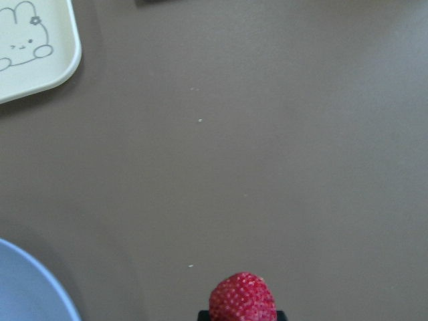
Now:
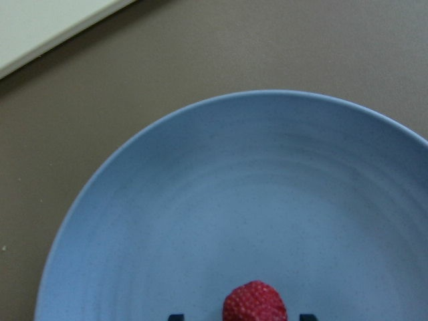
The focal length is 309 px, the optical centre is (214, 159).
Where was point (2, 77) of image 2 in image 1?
out of view
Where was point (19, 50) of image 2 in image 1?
out of view
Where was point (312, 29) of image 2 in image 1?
[106, 172]
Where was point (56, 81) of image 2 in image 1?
out of view
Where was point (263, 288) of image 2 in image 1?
moved
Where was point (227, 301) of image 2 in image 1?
moved
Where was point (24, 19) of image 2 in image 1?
out of view
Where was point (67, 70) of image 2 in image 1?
out of view
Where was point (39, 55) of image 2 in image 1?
out of view
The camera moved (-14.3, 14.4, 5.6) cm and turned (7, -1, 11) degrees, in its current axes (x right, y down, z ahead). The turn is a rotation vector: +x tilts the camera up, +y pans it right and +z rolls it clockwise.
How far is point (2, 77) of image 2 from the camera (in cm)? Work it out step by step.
Match in image 1: out of view, so can't triangulate
Depth ~ 22.8 cm
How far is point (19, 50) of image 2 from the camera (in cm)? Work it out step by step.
Match in image 1: out of view, so can't triangulate
Depth ~ 22.9 cm
